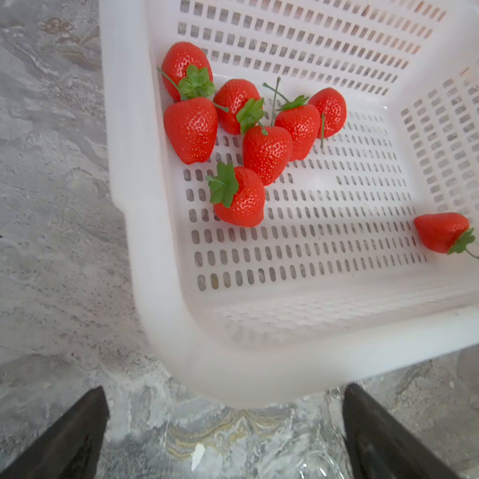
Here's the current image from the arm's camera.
Prompt: Find: distance between gripper tips and the white basket located at (232, 296). [cm]
Response: 9.8 centimeters

